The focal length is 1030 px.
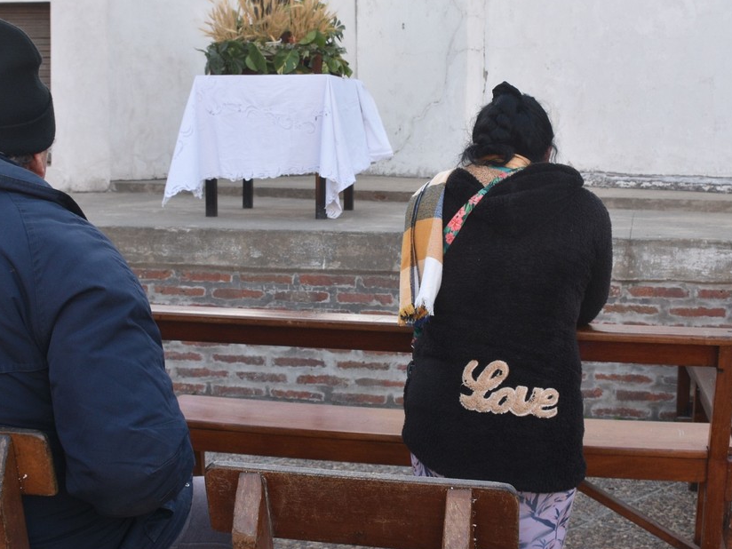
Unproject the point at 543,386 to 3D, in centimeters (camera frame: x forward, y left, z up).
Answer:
(259, -44, -28)

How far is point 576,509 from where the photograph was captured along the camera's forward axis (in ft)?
13.6

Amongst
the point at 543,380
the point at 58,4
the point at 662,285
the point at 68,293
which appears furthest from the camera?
the point at 58,4

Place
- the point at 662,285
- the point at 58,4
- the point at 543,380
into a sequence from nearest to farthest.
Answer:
1. the point at 543,380
2. the point at 662,285
3. the point at 58,4

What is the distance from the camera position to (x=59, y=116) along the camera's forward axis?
29.2ft

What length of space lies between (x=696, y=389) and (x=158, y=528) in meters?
2.91

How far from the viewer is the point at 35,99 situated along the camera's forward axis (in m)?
2.21

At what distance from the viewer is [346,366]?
523 centimetres

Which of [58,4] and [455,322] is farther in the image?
[58,4]

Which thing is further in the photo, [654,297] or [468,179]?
[654,297]

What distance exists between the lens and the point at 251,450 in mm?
3394

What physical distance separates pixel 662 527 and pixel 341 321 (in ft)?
4.36

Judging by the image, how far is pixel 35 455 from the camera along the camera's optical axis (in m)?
1.94

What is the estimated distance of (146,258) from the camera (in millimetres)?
5540

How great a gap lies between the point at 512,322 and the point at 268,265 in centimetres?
292

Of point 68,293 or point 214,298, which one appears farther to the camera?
point 214,298

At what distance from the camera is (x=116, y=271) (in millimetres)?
2031

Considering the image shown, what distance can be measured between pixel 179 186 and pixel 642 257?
8.58ft

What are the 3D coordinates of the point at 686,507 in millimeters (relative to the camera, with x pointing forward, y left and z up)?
(4109, -1262, -918)

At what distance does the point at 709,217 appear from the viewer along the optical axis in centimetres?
647

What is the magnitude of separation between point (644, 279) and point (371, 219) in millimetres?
1761

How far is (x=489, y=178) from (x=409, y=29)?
6.97m

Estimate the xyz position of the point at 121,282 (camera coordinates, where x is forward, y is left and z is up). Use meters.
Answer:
(2.02, 0.48, -0.02)
